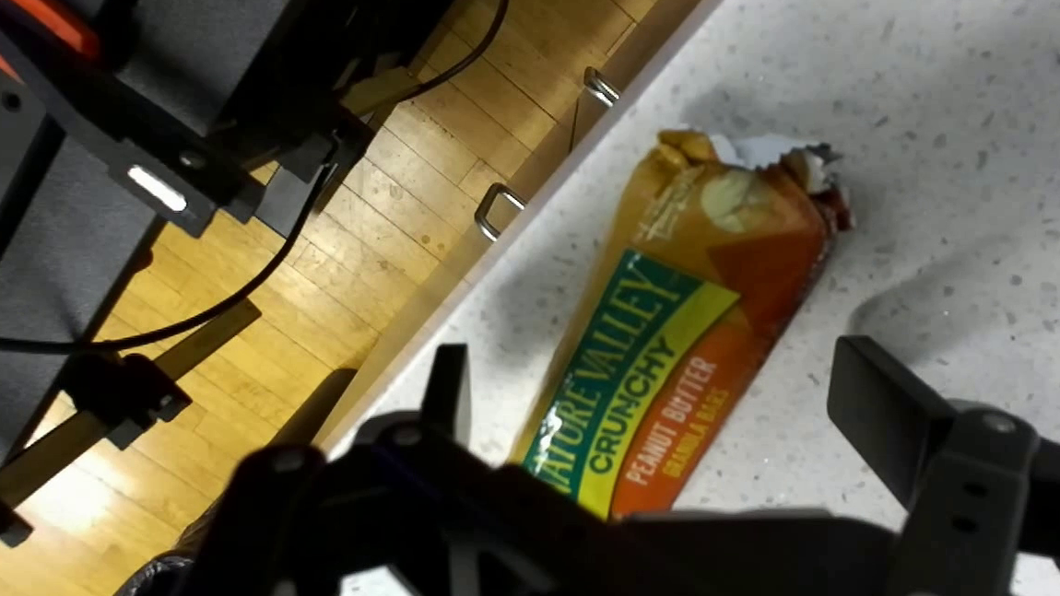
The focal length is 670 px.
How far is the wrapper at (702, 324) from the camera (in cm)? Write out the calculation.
Actual size ≈ 4.0 cm
Endpoints: (598, 259), (763, 362)
Apparent size = sqrt((763 - 598)^2 + (362 - 259)^2) = 195 px
Depth = focal length * actual size / apparent size = 670 * 4.0 / 195 = 13.7 cm
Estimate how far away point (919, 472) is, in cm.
12.2
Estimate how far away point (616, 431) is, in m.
0.149
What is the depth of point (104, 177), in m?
0.253
